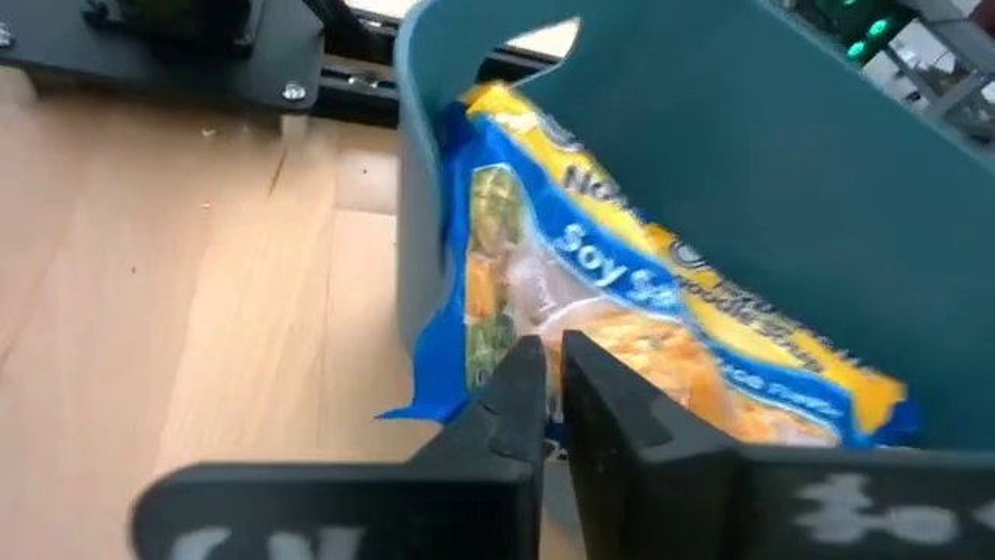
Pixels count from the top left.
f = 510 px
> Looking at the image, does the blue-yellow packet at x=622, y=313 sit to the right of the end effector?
yes
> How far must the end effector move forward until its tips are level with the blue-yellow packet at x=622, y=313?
1.9 centimeters
